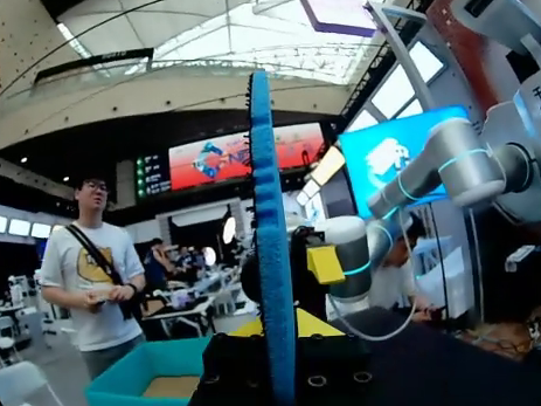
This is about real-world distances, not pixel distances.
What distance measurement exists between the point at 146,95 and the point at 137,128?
3.457 ft

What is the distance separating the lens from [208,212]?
708.7 cm

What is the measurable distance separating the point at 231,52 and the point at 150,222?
16.865ft

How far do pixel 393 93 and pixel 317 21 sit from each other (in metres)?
2.176

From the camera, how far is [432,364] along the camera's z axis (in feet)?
1.328

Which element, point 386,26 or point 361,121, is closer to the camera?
point 386,26

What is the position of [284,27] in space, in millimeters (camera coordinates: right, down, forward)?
(211, -3742, 4305)

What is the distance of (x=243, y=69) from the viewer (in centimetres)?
543.8

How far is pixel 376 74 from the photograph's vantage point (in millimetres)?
4720

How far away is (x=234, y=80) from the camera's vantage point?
18.458 ft

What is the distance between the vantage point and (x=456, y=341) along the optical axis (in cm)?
45.1

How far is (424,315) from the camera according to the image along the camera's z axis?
905 millimetres

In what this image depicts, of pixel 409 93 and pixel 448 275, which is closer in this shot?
pixel 448 275

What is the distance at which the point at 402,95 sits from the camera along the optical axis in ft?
10.038

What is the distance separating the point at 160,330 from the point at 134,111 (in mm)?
5425

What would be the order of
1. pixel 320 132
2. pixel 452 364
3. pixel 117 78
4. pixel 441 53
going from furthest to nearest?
1. pixel 320 132
2. pixel 117 78
3. pixel 441 53
4. pixel 452 364

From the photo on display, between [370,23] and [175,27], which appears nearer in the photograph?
[370,23]

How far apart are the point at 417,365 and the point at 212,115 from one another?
6.704 metres

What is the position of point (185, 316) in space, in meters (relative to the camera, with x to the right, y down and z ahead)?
(-0.738, 0.941, 1.846)

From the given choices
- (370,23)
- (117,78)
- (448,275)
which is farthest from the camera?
(117,78)

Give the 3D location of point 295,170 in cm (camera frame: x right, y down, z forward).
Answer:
(73.4, -99.1, 741.6)

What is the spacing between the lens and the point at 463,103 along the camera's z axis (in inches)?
76.05

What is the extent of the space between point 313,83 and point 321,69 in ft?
1.544
